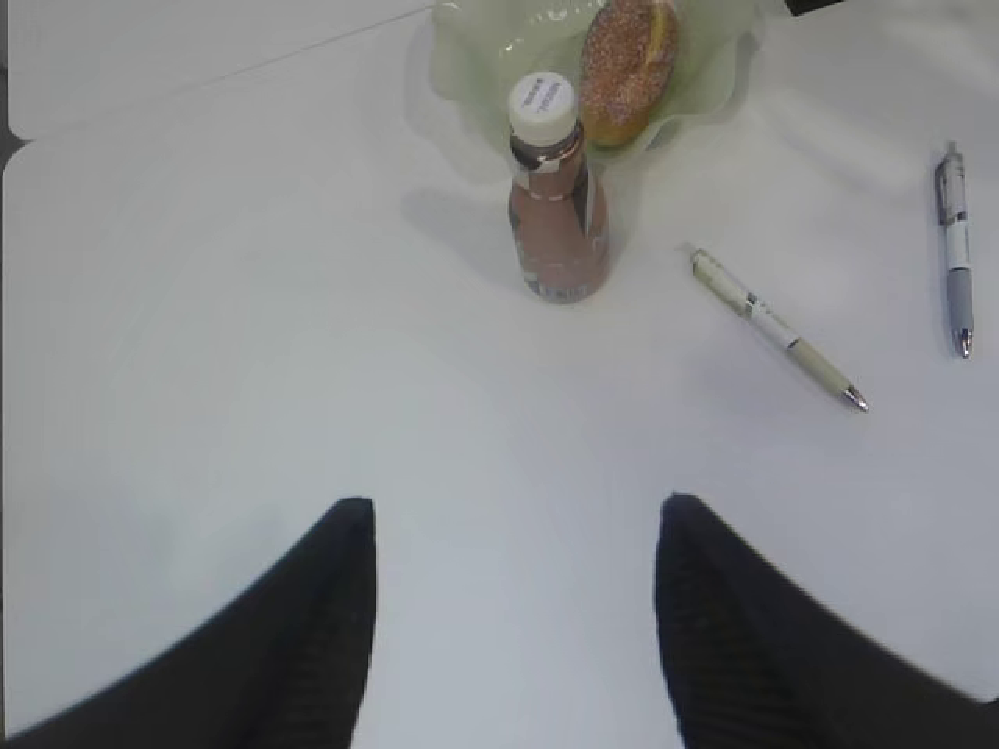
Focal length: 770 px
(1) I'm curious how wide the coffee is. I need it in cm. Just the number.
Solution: 5.0
